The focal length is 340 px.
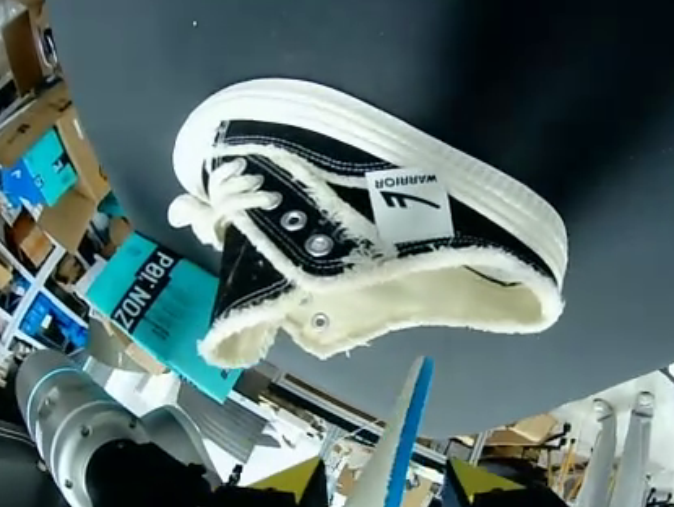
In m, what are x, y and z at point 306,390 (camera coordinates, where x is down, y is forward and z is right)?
(0.579, 1.374, -0.141)

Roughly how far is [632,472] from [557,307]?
1.77 metres

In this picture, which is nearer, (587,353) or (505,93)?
(505,93)

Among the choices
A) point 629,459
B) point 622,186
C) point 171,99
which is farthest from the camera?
point 629,459

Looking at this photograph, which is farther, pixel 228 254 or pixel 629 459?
pixel 629 459

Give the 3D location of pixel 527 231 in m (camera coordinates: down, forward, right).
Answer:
(-0.014, 0.149, 0.091)

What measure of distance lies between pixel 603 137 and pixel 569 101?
0.90 inches

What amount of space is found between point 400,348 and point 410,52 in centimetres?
31.6

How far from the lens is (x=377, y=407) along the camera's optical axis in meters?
0.63

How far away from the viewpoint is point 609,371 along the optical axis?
8.34 inches

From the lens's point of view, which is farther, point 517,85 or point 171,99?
point 171,99

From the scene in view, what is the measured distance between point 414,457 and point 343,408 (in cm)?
36.7

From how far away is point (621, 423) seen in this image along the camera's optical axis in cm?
131.0

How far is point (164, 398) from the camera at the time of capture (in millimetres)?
2856

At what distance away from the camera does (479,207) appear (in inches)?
6.01

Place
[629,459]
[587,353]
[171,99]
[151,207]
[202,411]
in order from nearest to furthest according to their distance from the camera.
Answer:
1. [587,353]
2. [171,99]
3. [151,207]
4. [629,459]
5. [202,411]

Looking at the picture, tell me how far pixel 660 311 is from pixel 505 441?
204.1 centimetres

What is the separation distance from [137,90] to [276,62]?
170 mm

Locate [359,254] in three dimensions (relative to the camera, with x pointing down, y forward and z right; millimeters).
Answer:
(0, 137, 9)

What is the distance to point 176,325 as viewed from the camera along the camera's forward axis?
45.1 centimetres

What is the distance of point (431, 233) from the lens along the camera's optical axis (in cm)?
14.6

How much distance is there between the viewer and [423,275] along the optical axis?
208 mm

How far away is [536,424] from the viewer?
1429mm
